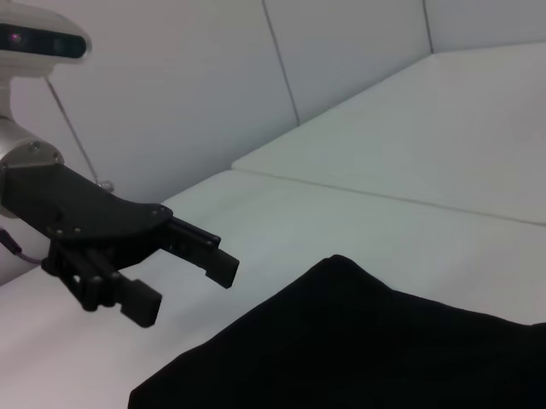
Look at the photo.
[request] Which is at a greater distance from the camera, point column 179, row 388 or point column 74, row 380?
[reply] Point column 74, row 380 is the farther one.
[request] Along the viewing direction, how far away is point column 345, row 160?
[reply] Maybe 74.2 centimetres.
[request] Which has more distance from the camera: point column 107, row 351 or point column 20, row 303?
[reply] That's point column 20, row 303.
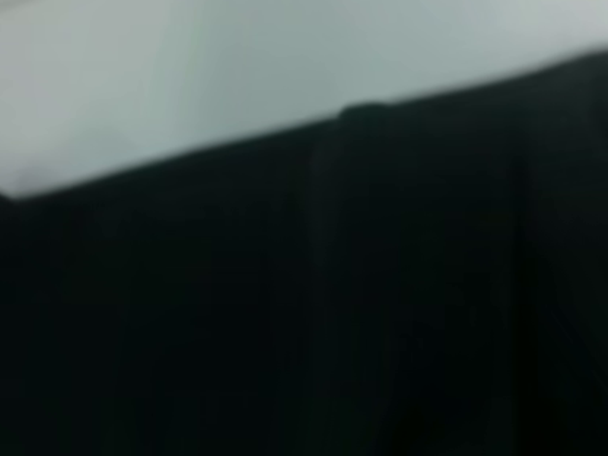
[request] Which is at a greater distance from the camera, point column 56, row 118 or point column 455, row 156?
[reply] Point column 56, row 118 is the farther one.
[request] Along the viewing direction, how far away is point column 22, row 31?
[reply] Maybe 37.6 centimetres.
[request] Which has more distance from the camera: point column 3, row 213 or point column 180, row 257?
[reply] That's point column 3, row 213.
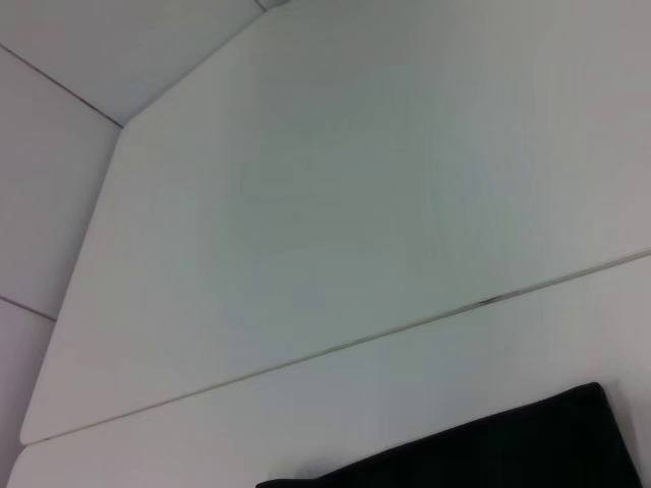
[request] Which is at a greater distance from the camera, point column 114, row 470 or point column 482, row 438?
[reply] Point column 114, row 470 is the farther one.
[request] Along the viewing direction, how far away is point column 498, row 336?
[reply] Maybe 39.0 centimetres.
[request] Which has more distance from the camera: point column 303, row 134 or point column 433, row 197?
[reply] That's point column 303, row 134.
